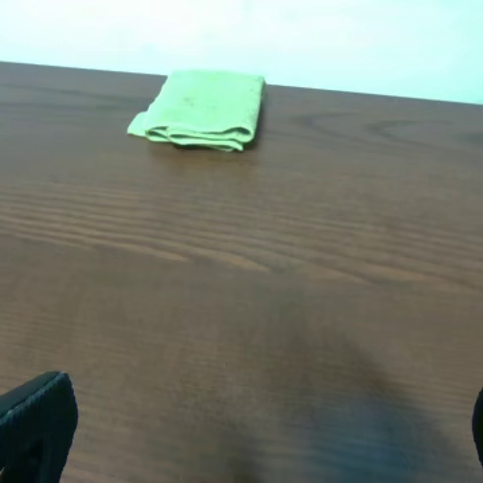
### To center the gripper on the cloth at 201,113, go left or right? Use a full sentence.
Measured against the claw, the cloth at 201,113 lies left.

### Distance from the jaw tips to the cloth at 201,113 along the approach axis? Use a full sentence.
Moving straight along its axis, the tool tip reaches the level of the cloth at 201,113 after 0.398 m.

